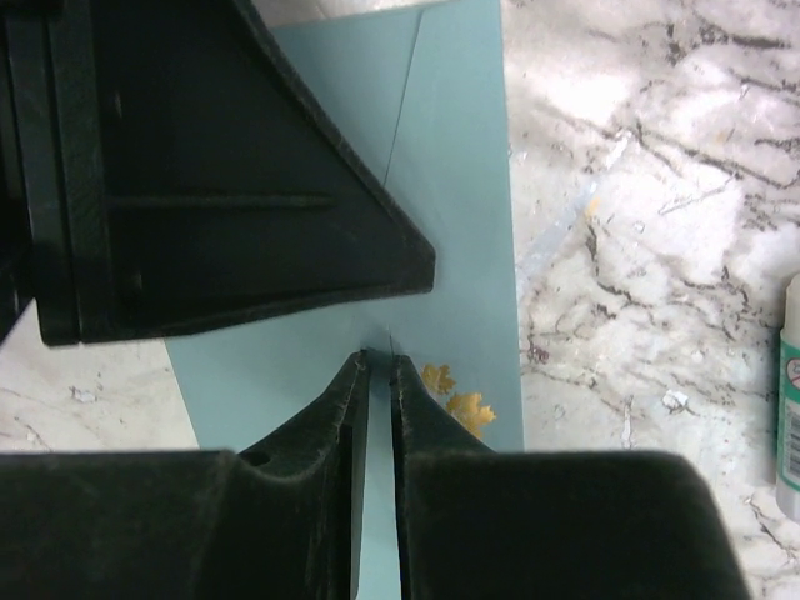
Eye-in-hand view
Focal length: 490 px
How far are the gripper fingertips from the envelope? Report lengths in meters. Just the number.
0.08
